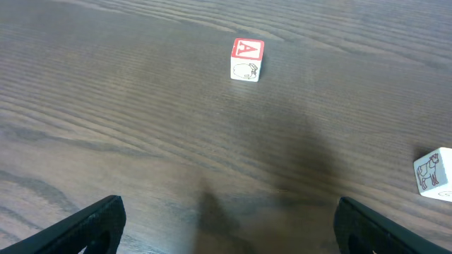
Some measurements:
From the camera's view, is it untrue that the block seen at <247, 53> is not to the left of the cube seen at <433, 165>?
yes
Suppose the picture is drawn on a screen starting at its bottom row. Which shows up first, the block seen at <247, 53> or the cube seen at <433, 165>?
the cube
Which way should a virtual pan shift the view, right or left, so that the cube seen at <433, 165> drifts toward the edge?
left
